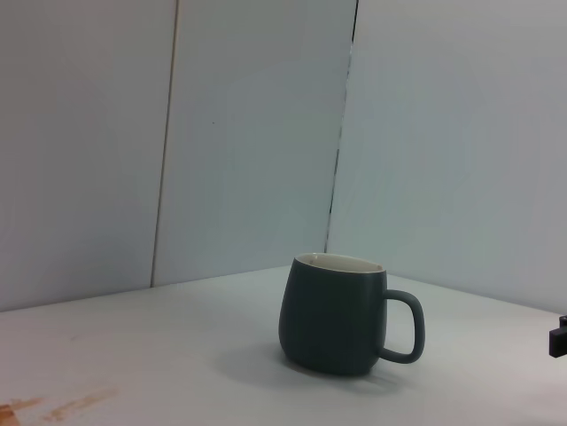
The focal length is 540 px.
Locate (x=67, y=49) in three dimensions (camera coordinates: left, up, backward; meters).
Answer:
(0.197, 0.156, -0.512)

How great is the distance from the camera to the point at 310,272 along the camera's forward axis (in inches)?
18.10

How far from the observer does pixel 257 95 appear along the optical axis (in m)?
0.753

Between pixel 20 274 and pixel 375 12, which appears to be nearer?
pixel 20 274

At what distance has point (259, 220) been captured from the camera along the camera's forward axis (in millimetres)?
804

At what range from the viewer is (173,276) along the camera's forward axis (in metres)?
0.678

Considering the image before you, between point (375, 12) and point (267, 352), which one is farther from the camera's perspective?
point (375, 12)

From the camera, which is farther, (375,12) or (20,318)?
(375,12)

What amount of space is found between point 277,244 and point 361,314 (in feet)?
1.354

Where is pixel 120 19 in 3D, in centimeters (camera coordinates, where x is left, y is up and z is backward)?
(15.9, 19.9, -55.4)

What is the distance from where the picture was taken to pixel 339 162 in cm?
97.9

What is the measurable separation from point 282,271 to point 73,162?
0.398 m

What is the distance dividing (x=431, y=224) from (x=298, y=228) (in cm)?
21.8

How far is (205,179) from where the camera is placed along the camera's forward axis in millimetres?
694

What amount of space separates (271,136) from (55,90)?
348mm

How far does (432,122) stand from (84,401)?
69.7cm

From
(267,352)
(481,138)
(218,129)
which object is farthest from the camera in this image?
(481,138)

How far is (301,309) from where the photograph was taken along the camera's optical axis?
46.2 centimetres

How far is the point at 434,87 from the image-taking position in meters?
0.874

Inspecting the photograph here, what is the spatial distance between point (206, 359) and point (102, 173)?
0.775ft

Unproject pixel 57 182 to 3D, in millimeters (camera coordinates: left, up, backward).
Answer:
(214, 32, -527)

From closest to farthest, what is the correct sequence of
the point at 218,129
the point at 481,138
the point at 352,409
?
the point at 352,409, the point at 218,129, the point at 481,138

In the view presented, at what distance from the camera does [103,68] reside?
0.546 metres
